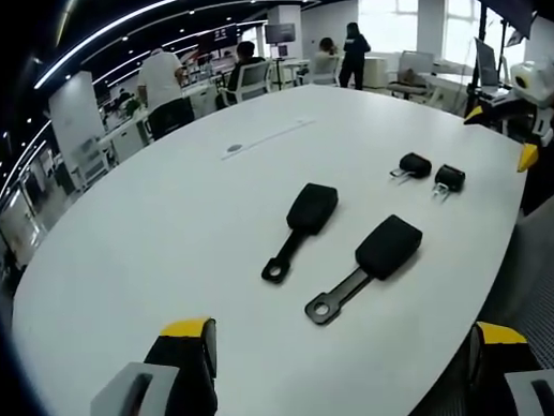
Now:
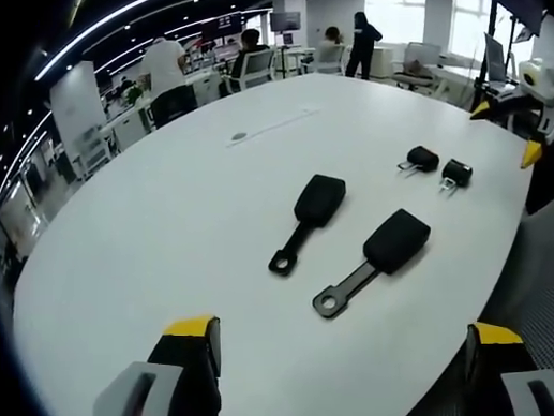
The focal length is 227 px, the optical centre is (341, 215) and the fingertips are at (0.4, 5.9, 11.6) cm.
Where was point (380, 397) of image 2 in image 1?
[375, 402]
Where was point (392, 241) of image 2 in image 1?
[384, 247]
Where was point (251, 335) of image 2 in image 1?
[245, 340]
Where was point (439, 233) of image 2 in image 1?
[432, 238]
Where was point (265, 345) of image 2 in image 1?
[258, 351]
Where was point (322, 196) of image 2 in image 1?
[314, 204]
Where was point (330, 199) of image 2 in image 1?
[323, 207]
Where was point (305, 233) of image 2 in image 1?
[298, 241]
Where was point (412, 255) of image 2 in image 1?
[404, 261]
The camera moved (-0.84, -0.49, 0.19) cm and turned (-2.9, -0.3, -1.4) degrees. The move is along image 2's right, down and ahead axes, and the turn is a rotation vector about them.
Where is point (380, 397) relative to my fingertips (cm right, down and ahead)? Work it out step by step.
In image 1: (375, 402)
Lens distortion: too large to triangulate
Depth by eye ≈ 15.0 cm
Right of the camera ≈ 3.4 cm
Down from the camera ≈ 15.9 cm
Offset = (right, down, depth) - fingertips = (3.4, 15.9, 15.0) - (0.4, 5.9, 11.6) = (3.0, 10.0, 3.4) cm
If I closed now, would that point be between the fingertips? no
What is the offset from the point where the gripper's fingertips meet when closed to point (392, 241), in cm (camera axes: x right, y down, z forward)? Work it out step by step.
In image 1: (384, 247)
Lens distortion: small
Without the rotation = (384, 247) rotated by (2.9, 0.3, 1.4) degrees = (384, 236)
Disparity in x = 384 - 392 = -8 px, too small to triangulate
Depth by eye ≈ 24.3 cm
Right of the camera ≈ 5.6 cm
Down from the camera ≈ 2.9 cm
Offset = (right, down, depth) - fingertips = (5.6, 2.9, 24.3) - (0.4, 5.9, 11.6) = (5.2, -3.0, 12.7) cm
If I closed now, would that point be between the fingertips? no
